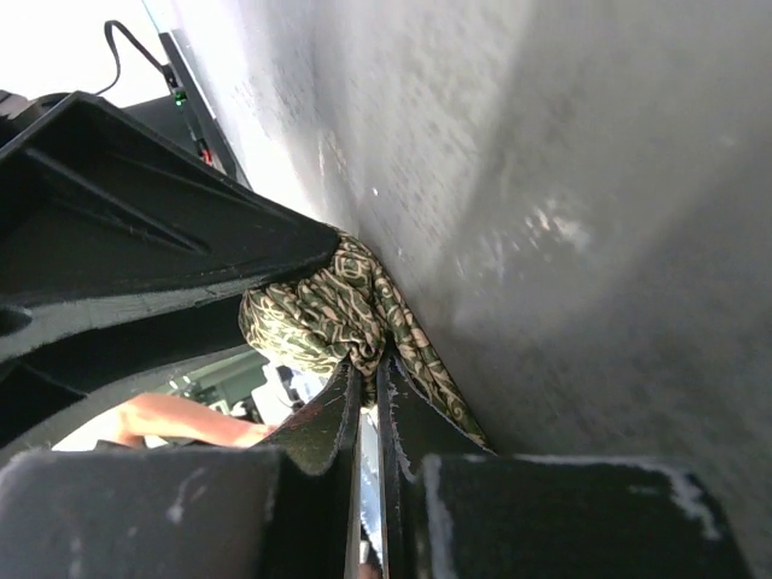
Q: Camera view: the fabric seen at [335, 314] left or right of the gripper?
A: left
